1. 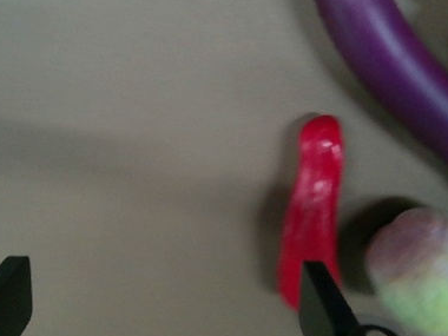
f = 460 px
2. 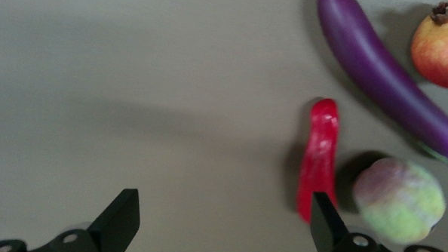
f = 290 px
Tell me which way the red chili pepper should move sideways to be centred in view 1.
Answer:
left
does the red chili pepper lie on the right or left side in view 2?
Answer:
right
